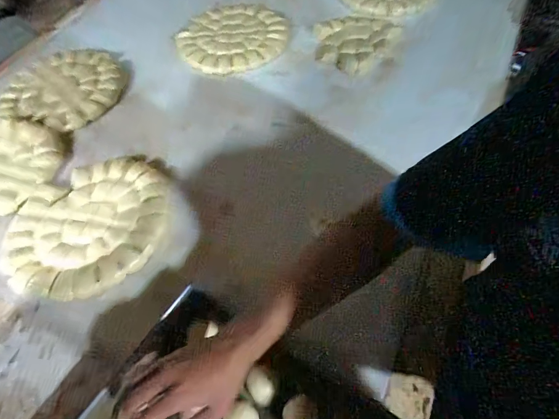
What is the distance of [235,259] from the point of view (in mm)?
589

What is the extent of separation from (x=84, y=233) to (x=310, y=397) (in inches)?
18.43

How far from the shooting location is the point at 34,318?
0.559 m

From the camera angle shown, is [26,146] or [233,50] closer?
[26,146]

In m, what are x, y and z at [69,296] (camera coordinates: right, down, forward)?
(-0.338, 0.141, 0.554)

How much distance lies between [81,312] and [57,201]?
0.814 ft

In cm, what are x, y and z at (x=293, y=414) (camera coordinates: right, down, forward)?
(1.8, 27.5, 46.1)

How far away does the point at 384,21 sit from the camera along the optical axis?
0.930m

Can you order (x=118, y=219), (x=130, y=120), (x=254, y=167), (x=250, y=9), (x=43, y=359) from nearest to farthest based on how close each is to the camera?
(x=43, y=359) → (x=118, y=219) → (x=254, y=167) → (x=130, y=120) → (x=250, y=9)

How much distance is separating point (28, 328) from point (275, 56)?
2.575 ft

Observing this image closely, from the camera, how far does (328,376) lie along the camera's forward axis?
19.46 inches

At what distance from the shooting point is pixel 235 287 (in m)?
0.560

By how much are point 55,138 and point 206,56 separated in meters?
0.404

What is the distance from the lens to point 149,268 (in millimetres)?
596

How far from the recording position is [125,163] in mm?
691

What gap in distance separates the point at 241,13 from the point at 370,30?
0.354 m

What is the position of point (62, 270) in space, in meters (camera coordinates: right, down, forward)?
(-0.365, 0.102, 0.579)

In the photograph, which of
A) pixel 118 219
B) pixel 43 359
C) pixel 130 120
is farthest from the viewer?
pixel 130 120

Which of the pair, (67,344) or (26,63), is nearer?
(67,344)

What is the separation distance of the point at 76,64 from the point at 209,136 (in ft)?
1.274

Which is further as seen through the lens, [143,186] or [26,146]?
[26,146]

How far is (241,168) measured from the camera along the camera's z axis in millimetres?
717

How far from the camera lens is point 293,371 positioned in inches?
19.12
